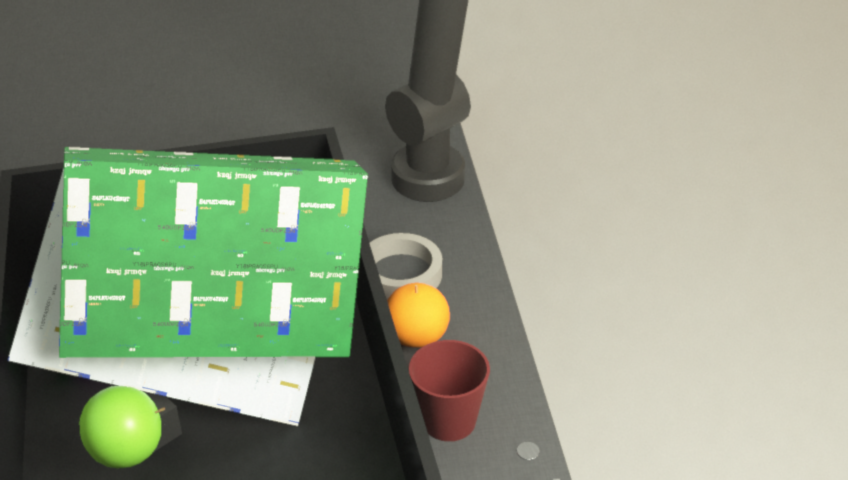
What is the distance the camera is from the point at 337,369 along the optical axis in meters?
1.282

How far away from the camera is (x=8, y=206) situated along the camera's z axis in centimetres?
132.1

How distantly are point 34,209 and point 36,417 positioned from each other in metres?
0.292

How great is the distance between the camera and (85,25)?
1.893m

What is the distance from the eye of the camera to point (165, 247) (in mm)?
1086

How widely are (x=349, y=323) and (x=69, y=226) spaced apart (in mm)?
286

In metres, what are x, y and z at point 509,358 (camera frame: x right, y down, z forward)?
(0.096, 0.133, 1.298)

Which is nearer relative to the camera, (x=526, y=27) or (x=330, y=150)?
(x=330, y=150)

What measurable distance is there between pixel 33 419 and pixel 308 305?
33.5 centimetres

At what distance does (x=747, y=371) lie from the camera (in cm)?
224.3

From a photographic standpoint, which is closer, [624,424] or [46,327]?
[46,327]

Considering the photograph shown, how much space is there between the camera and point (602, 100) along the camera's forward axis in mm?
2995

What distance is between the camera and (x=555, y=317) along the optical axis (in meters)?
2.363

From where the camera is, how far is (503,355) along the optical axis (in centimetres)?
130.2

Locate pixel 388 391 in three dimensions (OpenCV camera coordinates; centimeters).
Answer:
(-3.7, 15.6, 119.2)

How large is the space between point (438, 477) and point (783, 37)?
8.392ft

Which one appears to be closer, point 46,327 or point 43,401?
point 46,327
